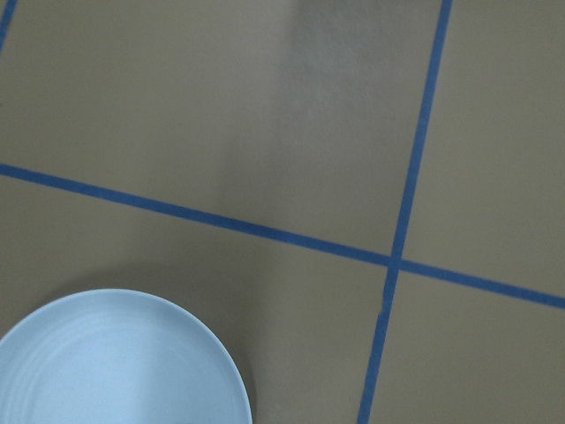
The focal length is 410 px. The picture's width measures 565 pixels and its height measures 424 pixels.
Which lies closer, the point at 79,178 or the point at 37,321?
the point at 37,321

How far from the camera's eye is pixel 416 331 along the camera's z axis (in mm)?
360

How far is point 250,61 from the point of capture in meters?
0.383

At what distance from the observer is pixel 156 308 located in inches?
13.37

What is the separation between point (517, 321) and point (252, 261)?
24.2 cm

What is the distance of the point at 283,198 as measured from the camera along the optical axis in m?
0.371

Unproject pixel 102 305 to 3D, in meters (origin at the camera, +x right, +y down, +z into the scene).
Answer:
(-0.151, 0.079, 0.341)

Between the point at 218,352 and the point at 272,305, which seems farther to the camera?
the point at 272,305

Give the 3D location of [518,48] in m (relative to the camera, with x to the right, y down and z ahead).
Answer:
(0.225, -0.156, 0.390)

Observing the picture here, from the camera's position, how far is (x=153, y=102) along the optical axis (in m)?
0.377

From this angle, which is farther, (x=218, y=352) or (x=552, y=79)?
(x=552, y=79)

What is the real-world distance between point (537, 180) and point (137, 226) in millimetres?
368

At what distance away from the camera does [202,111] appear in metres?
0.377

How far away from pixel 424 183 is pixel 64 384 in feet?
1.182

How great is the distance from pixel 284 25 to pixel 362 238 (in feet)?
0.702

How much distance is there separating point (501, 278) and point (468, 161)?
0.362 ft

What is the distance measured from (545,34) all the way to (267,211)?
1.041ft

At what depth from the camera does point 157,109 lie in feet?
1.236

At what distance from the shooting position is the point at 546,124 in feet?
1.255

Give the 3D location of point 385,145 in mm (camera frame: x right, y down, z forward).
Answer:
(94, -60, 377)

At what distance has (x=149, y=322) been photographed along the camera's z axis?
35.1 centimetres
